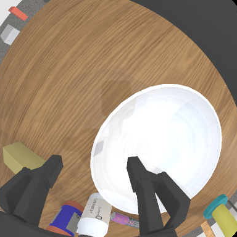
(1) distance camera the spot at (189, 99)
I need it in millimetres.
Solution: 111 millimetres
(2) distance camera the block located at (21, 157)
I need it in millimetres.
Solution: 126 millimetres
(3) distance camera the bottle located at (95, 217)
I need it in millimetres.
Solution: 105 millimetres
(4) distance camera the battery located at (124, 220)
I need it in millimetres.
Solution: 149 millimetres
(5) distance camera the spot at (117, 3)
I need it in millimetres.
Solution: 128 millimetres
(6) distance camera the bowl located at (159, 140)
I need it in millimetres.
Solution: 146 millimetres
